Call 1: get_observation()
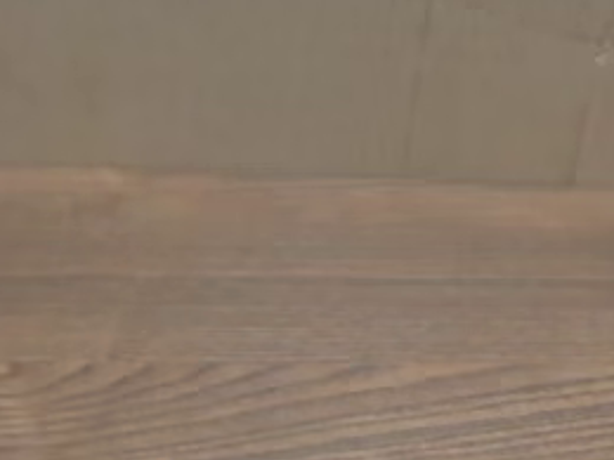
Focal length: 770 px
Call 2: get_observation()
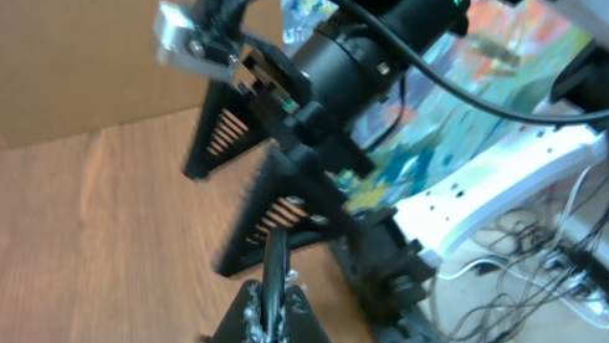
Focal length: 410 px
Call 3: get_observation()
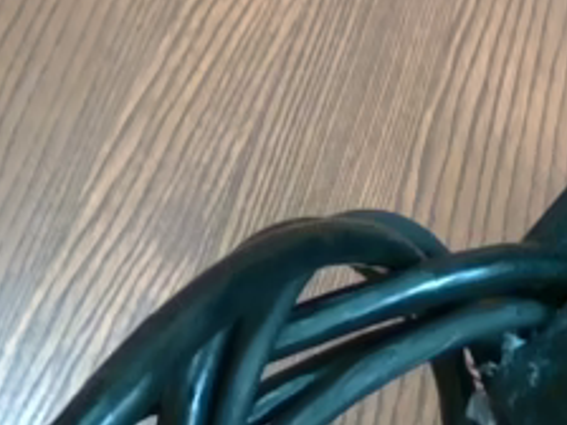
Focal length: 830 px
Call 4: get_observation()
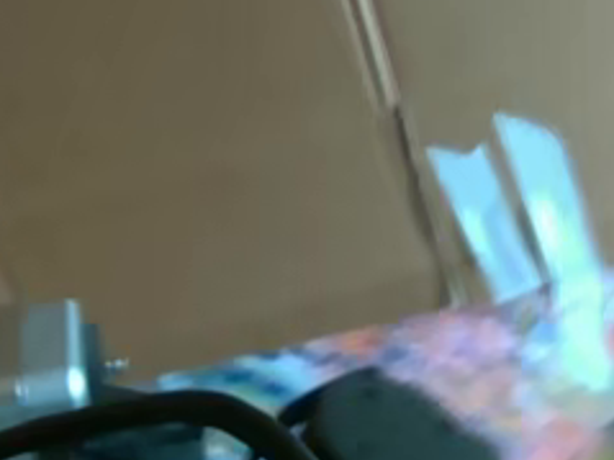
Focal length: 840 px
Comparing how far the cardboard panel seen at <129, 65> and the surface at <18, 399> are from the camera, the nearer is the surface at <18, 399>.
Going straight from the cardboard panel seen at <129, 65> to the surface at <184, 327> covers 27.7 centimeters.
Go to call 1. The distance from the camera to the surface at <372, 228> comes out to 55.1 centimeters.
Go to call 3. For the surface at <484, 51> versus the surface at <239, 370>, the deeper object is the surface at <484, 51>.
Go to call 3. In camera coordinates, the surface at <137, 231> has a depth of 44.2 centimeters.
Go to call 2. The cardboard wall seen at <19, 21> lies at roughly 64.3 centimeters from the camera.
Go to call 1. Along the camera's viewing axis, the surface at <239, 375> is 39.0 centimeters out.
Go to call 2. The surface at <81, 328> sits 52.2 centimeters from the camera.
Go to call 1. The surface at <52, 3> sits 56.2 centimeters from the camera.
